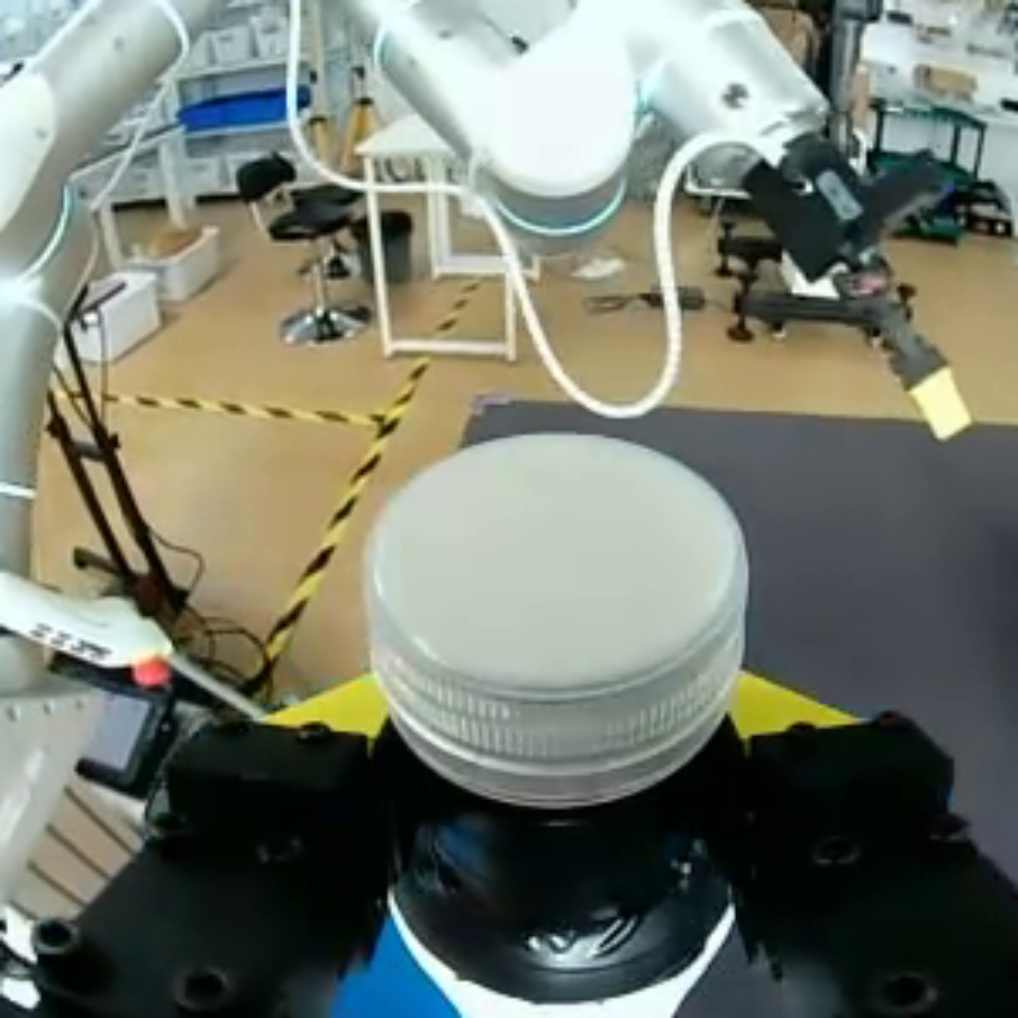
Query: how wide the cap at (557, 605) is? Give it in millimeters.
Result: 41 mm.
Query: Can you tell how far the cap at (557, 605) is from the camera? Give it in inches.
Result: 2.9 in.
